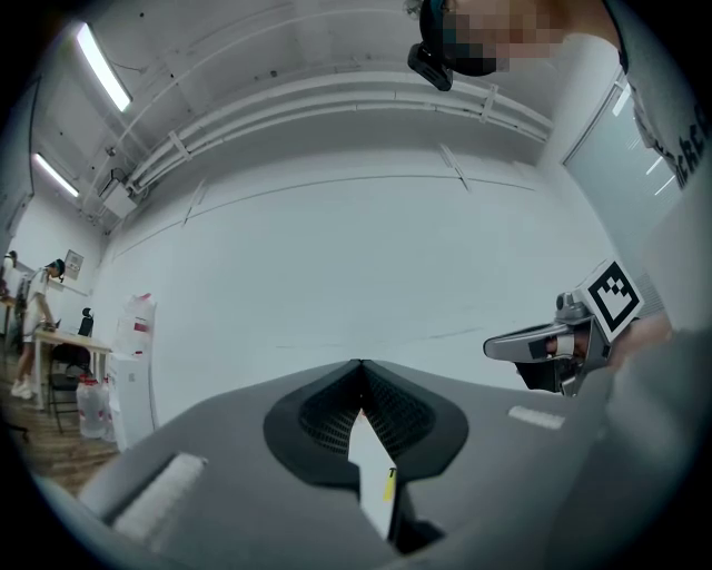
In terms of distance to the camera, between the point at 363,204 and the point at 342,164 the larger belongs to the point at 342,164.
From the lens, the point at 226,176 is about 124.1 centimetres away.
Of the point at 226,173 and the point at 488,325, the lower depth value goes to the point at 488,325.
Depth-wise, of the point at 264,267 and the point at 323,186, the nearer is the point at 264,267.
